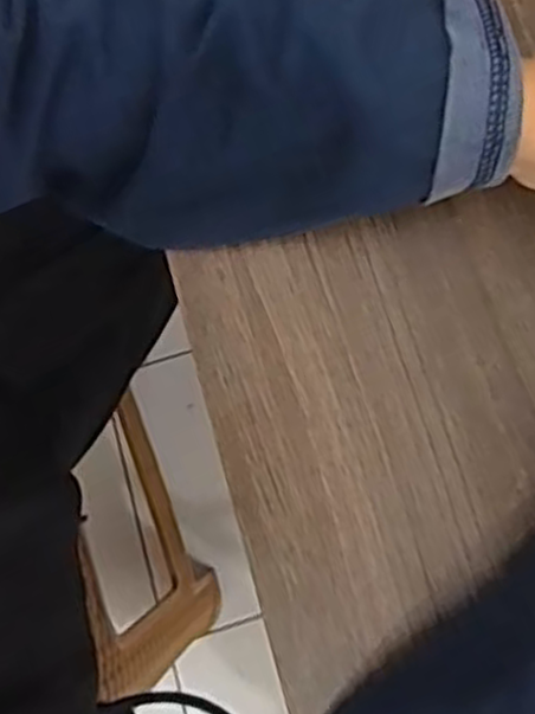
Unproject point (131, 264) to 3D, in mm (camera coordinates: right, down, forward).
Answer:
(-80, -56, 487)

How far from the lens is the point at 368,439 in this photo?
303 millimetres

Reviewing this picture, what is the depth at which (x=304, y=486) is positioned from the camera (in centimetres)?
30.2

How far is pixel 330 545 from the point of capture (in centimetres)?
29.9

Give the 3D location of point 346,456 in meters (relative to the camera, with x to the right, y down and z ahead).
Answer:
(0.027, 0.032, 0.302)

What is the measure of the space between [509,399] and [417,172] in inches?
3.55

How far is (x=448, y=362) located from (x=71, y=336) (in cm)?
23.6

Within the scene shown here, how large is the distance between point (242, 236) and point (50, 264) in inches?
8.43

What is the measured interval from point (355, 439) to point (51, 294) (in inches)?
9.24

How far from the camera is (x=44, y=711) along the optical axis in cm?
34.0

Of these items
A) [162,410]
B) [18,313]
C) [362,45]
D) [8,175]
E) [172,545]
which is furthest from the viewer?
[162,410]

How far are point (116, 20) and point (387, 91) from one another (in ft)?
0.293

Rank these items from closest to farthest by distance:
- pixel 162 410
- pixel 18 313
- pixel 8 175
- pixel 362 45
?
1. pixel 362 45
2. pixel 8 175
3. pixel 18 313
4. pixel 162 410

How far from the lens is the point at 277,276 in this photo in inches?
12.07

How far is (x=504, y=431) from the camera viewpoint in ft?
0.991

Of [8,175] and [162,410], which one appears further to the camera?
[162,410]

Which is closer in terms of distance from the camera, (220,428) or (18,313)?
(220,428)

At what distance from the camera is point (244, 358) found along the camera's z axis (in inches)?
12.02

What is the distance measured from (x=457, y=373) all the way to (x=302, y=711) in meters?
0.119

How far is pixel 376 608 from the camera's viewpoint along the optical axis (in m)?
0.298

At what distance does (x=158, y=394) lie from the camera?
1035 millimetres

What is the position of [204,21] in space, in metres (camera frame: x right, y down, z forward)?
(-0.020, -0.105, 0.245)

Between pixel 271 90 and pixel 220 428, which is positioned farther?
pixel 220 428
